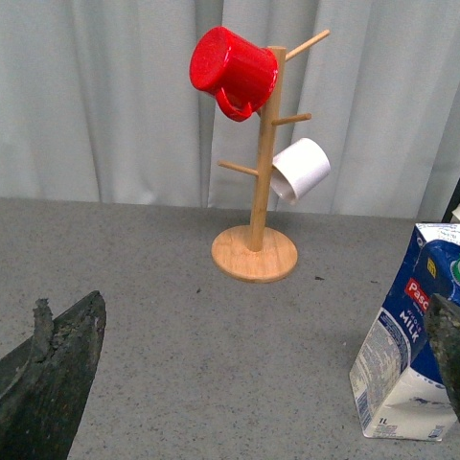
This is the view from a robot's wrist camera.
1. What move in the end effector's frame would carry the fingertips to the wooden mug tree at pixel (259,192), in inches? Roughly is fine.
It's 1 in to the right, 5 in down and 15 in forward in the gripper's frame.
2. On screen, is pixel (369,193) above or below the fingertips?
Pixel (369,193) appears above the fingertips in the camera image.
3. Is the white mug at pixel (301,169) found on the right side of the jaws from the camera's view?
Yes
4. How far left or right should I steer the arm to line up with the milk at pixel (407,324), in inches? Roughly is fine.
6 in to the right, approximately.
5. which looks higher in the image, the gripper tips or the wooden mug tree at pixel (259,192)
The wooden mug tree at pixel (259,192) is higher in the image.
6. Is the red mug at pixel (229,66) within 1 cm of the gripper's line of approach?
No
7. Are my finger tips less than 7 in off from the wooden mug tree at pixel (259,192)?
No
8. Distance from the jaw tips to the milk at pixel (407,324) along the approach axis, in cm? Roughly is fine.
Estimated 16 cm.
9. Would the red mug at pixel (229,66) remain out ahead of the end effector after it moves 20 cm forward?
Yes
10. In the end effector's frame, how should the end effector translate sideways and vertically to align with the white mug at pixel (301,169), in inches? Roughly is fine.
The alignment correction needed for the white mug at pixel (301,169) in the tool frame is 3 in to the right and 4 in down.
